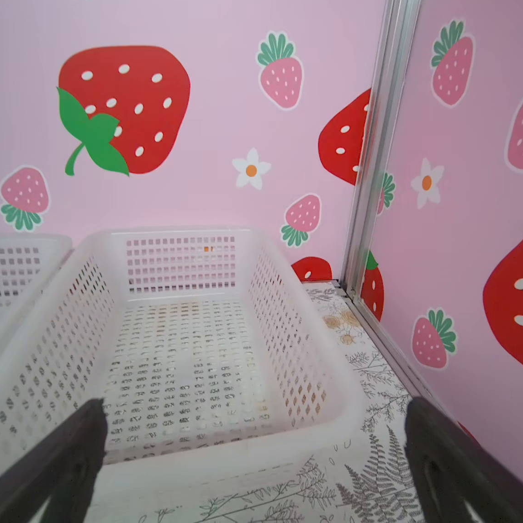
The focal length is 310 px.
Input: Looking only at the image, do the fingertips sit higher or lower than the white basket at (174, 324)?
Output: lower
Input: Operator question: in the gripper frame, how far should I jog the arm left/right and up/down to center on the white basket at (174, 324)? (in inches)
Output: 4.3 inches to the left, 8.0 inches down
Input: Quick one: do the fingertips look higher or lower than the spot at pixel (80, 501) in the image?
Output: higher
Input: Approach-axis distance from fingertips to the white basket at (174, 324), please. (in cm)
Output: 27.6 centimeters
